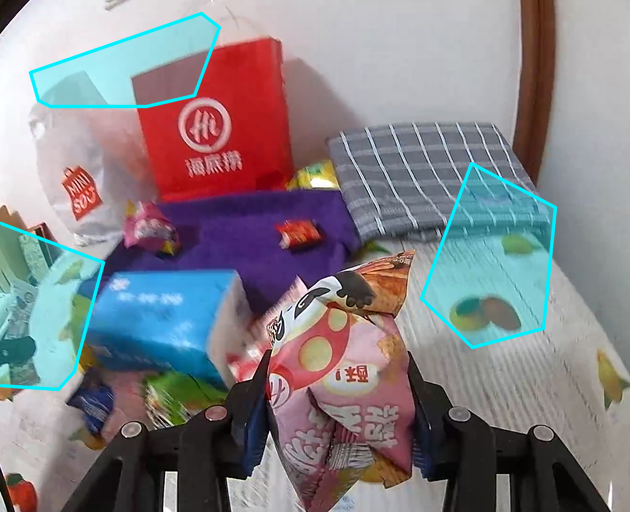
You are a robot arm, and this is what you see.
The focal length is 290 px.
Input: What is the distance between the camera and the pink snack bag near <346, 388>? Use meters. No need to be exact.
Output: 0.07
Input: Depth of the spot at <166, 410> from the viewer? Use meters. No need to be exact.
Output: 0.16
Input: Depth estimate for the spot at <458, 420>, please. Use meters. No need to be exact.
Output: 0.06
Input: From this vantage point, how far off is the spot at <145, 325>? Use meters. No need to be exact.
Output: 0.21
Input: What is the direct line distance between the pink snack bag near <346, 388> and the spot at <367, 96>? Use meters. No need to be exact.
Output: 0.52
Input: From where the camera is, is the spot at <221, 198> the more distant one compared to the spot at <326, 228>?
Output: yes
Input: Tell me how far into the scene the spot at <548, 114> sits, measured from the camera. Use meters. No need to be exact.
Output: 0.39
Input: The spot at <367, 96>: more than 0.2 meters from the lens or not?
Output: yes
